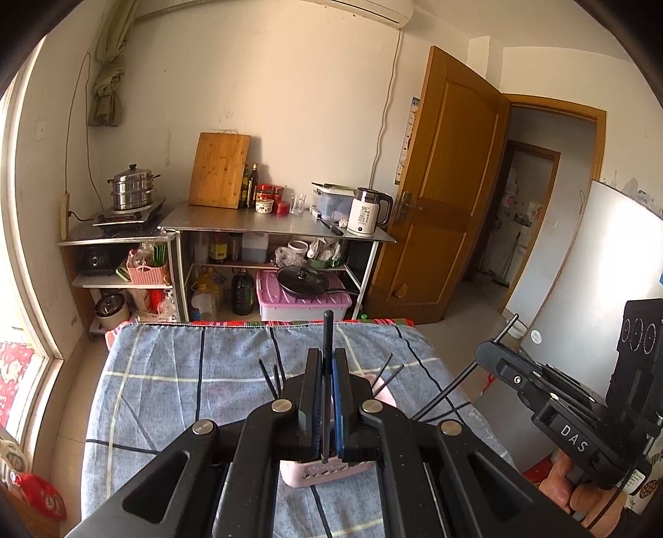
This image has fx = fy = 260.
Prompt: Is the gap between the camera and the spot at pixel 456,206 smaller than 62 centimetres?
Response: no

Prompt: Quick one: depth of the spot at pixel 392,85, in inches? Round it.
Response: 49

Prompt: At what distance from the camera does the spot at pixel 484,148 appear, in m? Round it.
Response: 1.27

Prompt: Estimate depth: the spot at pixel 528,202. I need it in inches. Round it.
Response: 110

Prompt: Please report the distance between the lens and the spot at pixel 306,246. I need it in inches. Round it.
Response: 64

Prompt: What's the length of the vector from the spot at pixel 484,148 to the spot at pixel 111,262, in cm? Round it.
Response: 237

